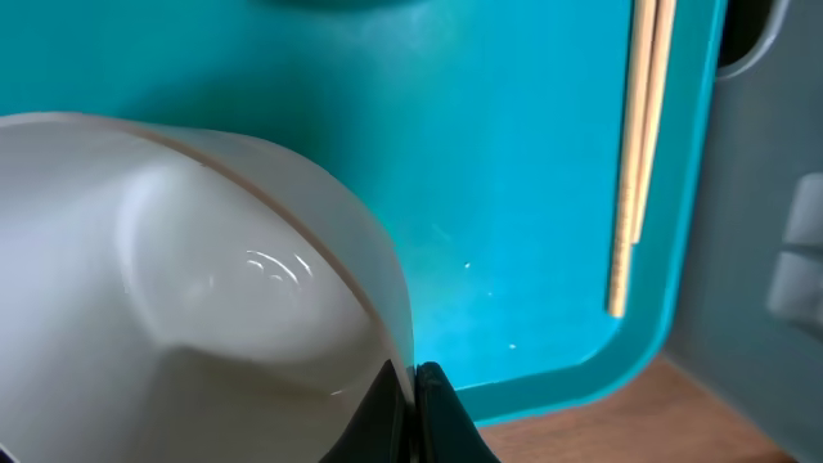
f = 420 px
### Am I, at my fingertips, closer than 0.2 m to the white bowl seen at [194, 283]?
Yes

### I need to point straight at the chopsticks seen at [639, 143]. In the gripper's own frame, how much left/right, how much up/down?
You'd move 0.102 m right and 0.026 m up.

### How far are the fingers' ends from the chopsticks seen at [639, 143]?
I estimate 0.155 m.

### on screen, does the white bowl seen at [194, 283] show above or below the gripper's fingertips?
The white bowl seen at [194, 283] appears above the gripper's fingertips in the shot.

